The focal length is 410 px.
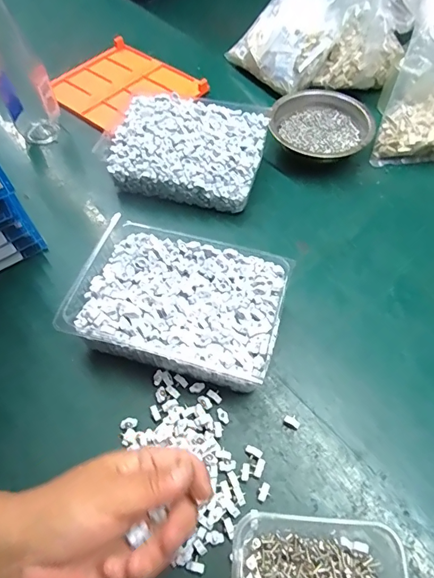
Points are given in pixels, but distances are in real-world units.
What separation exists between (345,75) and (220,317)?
41.4 cm

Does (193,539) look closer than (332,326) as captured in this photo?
Yes

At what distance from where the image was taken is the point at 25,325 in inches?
15.80

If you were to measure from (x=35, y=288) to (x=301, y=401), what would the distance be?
0.958ft

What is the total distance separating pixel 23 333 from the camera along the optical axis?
396 mm

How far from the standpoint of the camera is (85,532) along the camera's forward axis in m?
0.225

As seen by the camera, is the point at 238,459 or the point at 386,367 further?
the point at 386,367

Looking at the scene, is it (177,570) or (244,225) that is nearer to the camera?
(177,570)

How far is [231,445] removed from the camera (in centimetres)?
33.6

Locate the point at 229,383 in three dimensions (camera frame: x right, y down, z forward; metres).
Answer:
(0.011, 0.081, 0.345)

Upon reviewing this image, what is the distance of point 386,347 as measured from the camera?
384 mm

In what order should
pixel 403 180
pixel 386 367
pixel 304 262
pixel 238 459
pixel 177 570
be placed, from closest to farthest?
pixel 177 570 < pixel 238 459 < pixel 386 367 < pixel 304 262 < pixel 403 180

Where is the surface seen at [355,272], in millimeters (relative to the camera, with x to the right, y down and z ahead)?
(146, -17, 432)

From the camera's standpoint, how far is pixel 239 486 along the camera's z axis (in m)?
0.318

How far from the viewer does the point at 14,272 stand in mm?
437

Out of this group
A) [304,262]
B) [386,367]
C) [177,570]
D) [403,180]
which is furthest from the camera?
[403,180]

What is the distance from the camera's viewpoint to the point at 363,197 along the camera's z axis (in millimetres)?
490

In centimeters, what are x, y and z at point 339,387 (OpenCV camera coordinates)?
(11.0, 8.9, 36.5)

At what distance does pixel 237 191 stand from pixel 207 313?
0.159 m

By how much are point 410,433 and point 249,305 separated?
17.2 cm

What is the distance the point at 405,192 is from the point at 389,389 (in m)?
0.256

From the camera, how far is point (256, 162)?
46.4 centimetres

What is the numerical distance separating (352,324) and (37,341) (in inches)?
12.14
